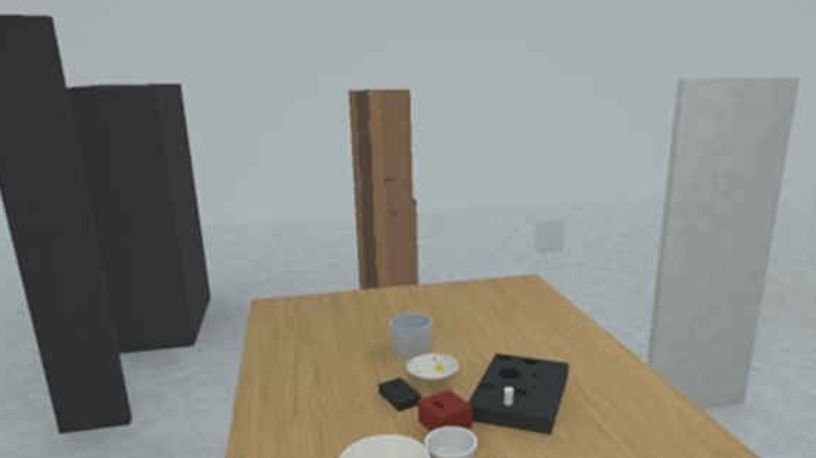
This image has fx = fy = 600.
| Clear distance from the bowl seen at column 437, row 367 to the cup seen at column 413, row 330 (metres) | 0.038 |
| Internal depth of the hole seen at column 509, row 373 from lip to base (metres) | 0.020 |
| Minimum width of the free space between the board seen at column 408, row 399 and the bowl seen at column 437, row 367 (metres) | 0.018 |
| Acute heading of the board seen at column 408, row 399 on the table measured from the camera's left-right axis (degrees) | 61 |
